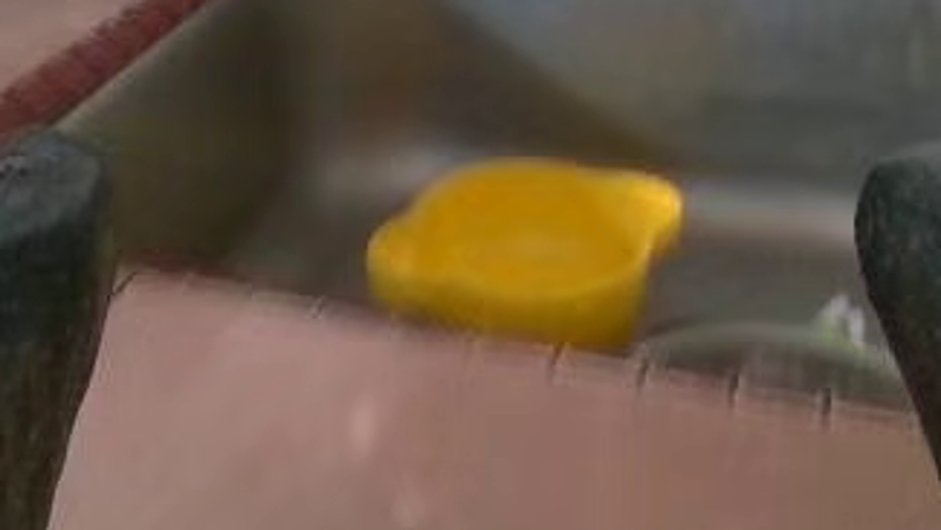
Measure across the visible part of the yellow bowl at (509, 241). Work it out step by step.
Physical size: about 11.3 cm
Edges: (394, 220), (647, 268)
Size in the image = sqrt((647 - 394)^2 + (268 - 220)^2) = 258 px
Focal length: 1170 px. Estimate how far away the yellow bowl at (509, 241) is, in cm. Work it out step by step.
Distance from the camera = focal length * physical size / size in the image = 1170 * 11.3 / 258 = 51.2 cm
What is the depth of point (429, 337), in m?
0.27
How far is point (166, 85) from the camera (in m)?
0.48
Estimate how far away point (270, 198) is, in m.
0.57
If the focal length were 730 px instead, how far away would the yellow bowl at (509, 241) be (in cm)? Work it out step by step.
Distance from the camera = focal length * physical size / size in the image = 730 * 11.3 / 258 = 32.0 cm
